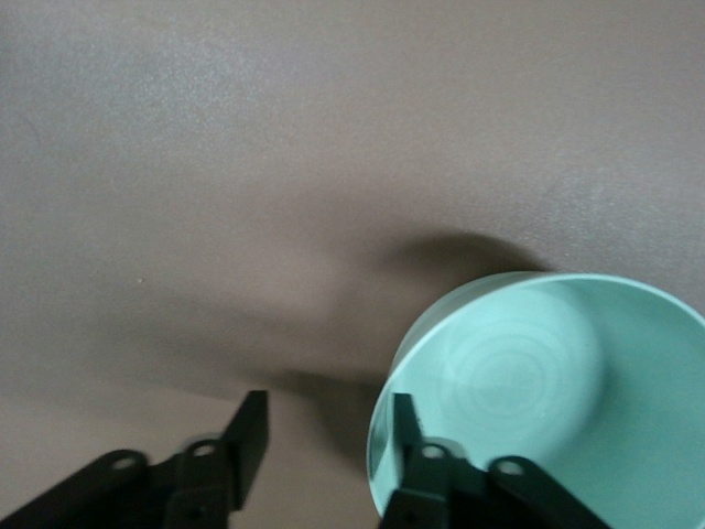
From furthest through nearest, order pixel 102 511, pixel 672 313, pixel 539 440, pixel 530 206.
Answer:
1. pixel 539 440
2. pixel 530 206
3. pixel 672 313
4. pixel 102 511

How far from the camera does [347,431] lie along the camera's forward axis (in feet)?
0.598

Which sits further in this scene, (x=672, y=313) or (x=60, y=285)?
(x=60, y=285)

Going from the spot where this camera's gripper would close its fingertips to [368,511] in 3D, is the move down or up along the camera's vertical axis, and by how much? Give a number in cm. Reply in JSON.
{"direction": "down", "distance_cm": 4.8}

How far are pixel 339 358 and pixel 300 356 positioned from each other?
16mm

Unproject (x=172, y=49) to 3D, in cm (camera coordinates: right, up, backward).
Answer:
(-6.3, 7.6, -14.6)

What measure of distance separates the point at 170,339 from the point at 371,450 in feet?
0.304

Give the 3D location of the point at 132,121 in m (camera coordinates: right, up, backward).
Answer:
(-0.080, 0.053, -0.152)

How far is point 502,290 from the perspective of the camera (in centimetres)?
14.2

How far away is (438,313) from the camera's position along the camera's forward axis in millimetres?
155

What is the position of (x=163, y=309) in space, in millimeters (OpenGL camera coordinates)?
(-76, -16, -169)

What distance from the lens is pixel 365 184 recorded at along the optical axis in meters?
0.157

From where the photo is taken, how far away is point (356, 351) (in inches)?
6.82

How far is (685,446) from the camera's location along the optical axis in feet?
0.488

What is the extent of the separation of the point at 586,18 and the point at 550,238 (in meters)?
0.076

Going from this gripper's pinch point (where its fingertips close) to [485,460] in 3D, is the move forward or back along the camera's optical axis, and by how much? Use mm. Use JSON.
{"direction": "forward", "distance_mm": 20}

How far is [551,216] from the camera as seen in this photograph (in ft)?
0.527

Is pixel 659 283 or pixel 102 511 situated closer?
pixel 102 511

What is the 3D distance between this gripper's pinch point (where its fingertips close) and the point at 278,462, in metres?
0.039

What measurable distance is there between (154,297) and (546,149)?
15.9cm

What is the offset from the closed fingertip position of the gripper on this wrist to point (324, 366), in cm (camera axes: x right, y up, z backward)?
(-0.3, 2.2, -1.1)

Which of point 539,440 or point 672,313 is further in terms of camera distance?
point 539,440

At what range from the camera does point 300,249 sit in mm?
163

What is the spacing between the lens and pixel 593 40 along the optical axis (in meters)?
0.146

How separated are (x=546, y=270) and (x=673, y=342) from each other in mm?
47

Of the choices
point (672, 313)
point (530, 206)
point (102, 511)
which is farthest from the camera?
point (530, 206)
